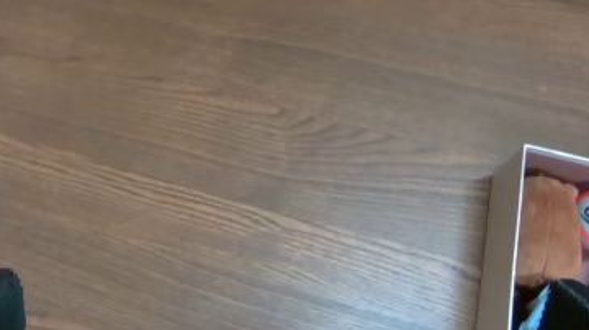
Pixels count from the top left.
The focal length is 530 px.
**Question:** Measure the brown plush near column 548, row 239 for me, longest side.
Options: 4.3 centimeters | 9.1 centimeters
**Answer:** 9.1 centimeters

**Question:** To pick up the brown plush near column 548, row 239, how wide is it across?
Options: 10.7 centimeters | 21.1 centimeters | 5.4 centimeters
**Answer:** 5.4 centimeters

